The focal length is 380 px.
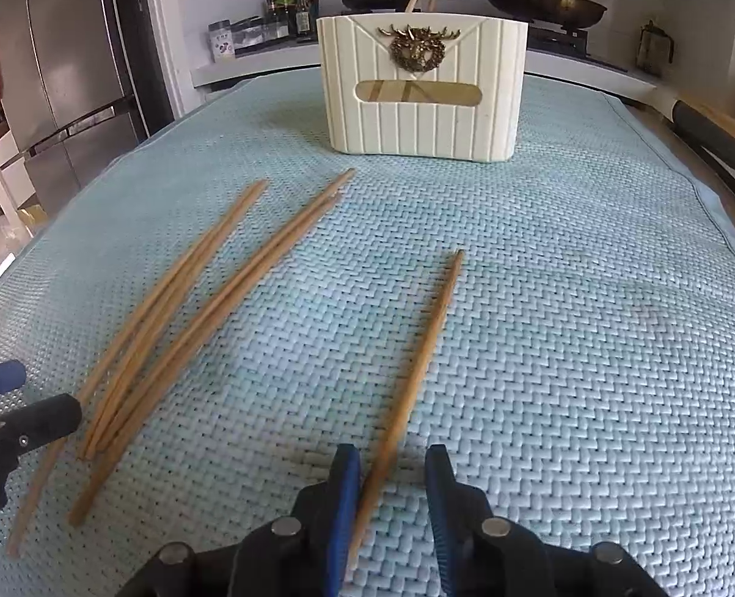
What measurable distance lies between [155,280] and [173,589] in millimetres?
209

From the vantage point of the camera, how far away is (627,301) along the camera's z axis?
170 millimetres

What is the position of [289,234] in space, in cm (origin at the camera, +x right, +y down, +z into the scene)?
(-4.6, -3.8, 21.5)

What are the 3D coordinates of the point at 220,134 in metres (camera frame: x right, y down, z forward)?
(-0.185, -0.213, 0.418)

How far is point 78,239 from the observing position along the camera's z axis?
0.290 meters

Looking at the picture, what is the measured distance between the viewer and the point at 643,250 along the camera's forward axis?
20.3cm

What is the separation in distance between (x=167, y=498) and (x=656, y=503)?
0.623ft

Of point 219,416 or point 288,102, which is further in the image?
point 288,102

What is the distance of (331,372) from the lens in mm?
154

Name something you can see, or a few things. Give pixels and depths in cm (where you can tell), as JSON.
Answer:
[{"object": "fridge", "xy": [55, 74]}, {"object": "cream utensil holder", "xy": [419, 92], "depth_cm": 26.0}, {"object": "pan", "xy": [544, 3]}]

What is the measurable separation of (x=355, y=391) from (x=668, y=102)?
753 mm

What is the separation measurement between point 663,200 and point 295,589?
379 mm

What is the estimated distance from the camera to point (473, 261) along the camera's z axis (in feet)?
0.656

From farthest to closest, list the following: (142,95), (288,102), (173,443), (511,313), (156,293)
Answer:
(142,95), (288,102), (156,293), (511,313), (173,443)

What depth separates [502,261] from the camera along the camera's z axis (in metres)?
0.199

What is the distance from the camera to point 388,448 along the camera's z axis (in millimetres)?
126

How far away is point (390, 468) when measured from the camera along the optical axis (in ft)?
0.399

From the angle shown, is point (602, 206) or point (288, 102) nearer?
point (602, 206)
